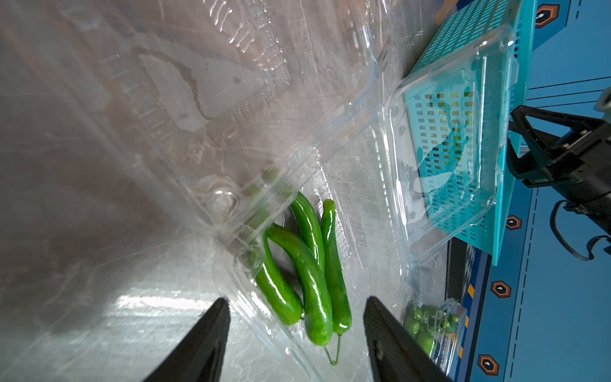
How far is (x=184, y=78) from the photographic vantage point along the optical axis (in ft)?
0.366

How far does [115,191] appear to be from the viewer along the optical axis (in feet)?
0.322

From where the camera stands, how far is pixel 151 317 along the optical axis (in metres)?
0.114

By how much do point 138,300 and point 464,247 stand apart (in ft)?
2.166

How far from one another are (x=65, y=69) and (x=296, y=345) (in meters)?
0.227

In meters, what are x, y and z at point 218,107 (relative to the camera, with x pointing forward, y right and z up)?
(0.125, -0.047, 0.044)

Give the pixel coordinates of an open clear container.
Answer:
(264, 317)

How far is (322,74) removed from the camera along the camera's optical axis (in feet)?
0.584

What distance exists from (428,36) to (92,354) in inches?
18.03

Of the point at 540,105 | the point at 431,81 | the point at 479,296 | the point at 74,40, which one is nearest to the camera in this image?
the point at 74,40

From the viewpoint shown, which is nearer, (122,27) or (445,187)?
(122,27)

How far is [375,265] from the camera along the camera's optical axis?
283 mm

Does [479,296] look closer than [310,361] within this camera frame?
No

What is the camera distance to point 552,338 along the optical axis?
539 millimetres

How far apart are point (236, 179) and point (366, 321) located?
3.99 inches

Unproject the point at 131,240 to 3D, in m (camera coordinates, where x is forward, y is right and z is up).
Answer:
(0.104, -0.082, -0.024)

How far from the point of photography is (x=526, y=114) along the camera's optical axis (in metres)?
0.307

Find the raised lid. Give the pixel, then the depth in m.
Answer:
(231, 132), 0.132 m

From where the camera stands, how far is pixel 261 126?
0.145 meters
